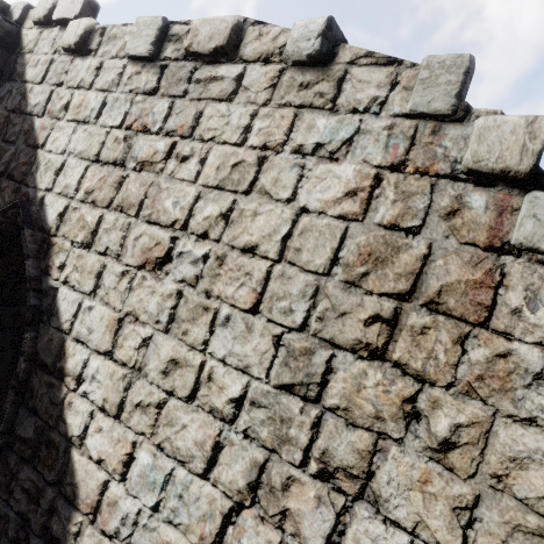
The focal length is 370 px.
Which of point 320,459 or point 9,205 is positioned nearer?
point 320,459

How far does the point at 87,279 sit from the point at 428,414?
3242 mm

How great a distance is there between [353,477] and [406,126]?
7.73 ft

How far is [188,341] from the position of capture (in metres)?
3.13

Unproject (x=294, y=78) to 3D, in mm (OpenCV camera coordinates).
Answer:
(199, -1649, 3043)

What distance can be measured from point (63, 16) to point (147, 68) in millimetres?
1822

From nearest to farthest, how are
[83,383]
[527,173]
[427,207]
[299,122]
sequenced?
1. [527,173]
2. [427,207]
3. [299,122]
4. [83,383]

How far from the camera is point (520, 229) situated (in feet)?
6.69

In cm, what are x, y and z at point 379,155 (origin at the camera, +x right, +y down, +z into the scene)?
(78, -85, 257)

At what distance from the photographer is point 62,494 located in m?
3.62

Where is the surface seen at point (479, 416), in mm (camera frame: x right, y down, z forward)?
(1173, 810, 2060)

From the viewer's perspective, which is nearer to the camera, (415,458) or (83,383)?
(415,458)

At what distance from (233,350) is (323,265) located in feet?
3.16

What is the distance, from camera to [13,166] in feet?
15.4

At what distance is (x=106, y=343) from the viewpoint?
11.7 feet

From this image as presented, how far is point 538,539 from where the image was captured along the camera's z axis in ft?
6.16

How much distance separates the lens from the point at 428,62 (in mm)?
2453

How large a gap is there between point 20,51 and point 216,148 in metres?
4.06

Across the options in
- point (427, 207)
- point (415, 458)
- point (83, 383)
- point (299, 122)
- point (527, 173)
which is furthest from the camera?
point (83, 383)

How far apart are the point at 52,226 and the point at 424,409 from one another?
3.99 meters

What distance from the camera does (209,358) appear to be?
9.86 ft

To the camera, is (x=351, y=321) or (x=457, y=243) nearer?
(x=457, y=243)

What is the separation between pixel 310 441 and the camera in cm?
253
